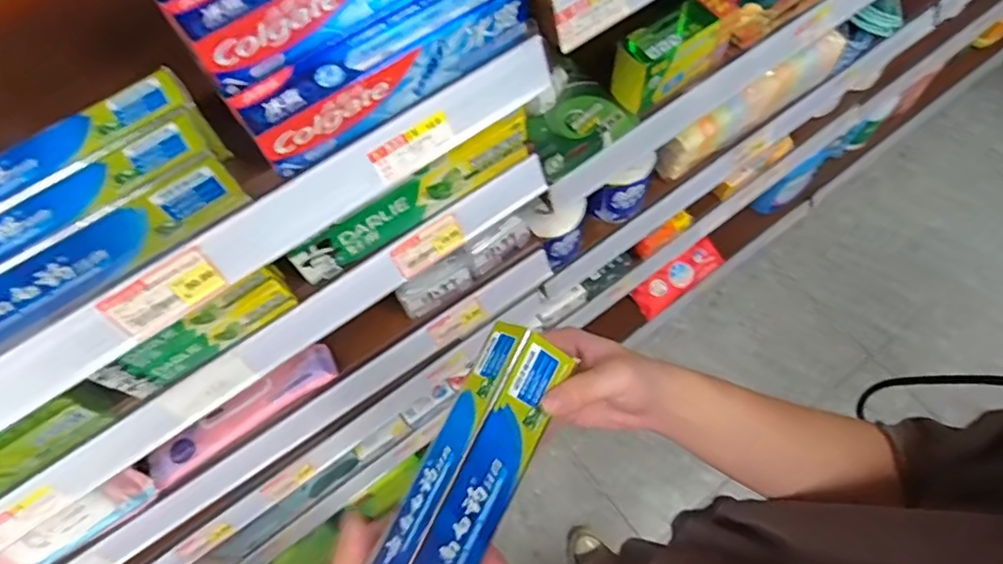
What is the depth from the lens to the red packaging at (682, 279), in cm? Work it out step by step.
Edge pixels: (638, 308), (716, 247)
True size across the line of sight ≈ 26.2 cm
Apparent size = sqrt((716 - 638)^2 + (308 - 247)^2) = 99 px
Focal length ≈ 610 px
Depth = focal length * true size / apparent size = 610 * 26.2 / 99 = 161.4 cm
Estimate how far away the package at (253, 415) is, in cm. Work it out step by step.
Edge pixels: (148, 475), (331, 354)
True size across the line of sight ≈ 24.4 cm
Apparent size = sqrt((331 - 148)^2 + (475 - 354)^2) = 219 px
Depth = focal length * true size / apparent size = 610 * 24.4 / 219 = 68.0 cm
